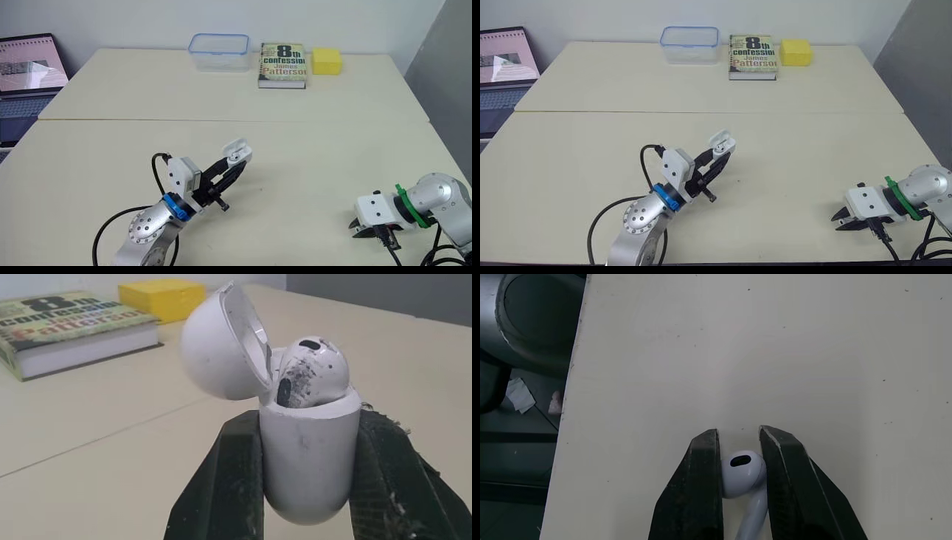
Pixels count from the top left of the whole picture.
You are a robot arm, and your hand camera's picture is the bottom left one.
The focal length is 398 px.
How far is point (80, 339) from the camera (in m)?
0.415
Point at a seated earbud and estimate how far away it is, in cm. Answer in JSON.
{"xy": [310, 373], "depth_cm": 7.3}
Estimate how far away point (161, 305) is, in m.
0.559
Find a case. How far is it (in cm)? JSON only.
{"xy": [303, 471], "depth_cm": 7.5}
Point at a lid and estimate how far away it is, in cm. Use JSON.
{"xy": [215, 345], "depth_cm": 7.0}
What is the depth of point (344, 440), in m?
0.075
